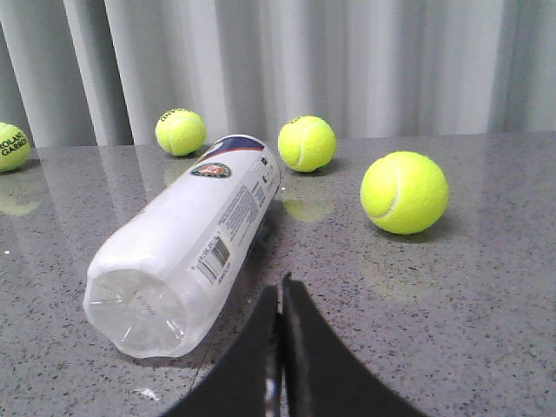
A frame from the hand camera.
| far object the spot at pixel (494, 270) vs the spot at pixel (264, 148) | spot at pixel (264, 148) |
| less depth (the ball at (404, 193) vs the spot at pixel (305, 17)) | ball at (404, 193) |
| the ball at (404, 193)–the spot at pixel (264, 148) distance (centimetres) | 12.1 |
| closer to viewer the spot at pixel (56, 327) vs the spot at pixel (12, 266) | spot at pixel (56, 327) |
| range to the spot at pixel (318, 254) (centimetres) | 32.6 |
